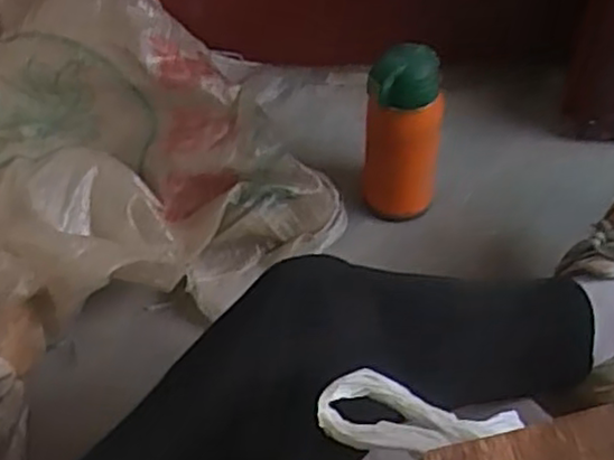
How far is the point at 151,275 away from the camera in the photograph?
0.78m

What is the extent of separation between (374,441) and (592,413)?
0.332 feet

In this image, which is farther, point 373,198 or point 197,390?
point 373,198

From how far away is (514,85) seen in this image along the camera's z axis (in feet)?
3.55

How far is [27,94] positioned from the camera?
91.1 cm

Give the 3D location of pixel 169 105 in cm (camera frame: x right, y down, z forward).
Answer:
(-15.4, -14.0, 88.8)

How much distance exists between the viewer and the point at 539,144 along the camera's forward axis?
39.33 inches

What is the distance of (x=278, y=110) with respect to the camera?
1090 millimetres

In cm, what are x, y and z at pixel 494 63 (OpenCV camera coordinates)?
(27.0, -24.0, 111.7)

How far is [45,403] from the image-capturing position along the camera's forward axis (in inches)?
31.62

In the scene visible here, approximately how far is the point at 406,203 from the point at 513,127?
0.26 metres

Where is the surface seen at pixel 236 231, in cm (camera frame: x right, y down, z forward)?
(-7.4, 0.1, 84.2)

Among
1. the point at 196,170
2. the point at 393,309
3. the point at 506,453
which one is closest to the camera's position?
the point at 506,453

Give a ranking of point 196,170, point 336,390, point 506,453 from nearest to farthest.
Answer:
point 506,453
point 336,390
point 196,170

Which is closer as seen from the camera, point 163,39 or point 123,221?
point 123,221

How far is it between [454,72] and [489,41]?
0.07 metres

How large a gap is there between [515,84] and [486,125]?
92 millimetres

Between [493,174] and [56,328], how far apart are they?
0.55 m

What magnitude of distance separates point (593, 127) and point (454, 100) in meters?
0.20

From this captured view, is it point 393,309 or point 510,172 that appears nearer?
point 393,309

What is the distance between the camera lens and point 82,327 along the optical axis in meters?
0.82

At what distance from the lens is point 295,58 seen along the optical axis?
3.905 feet

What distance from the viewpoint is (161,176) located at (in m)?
0.86
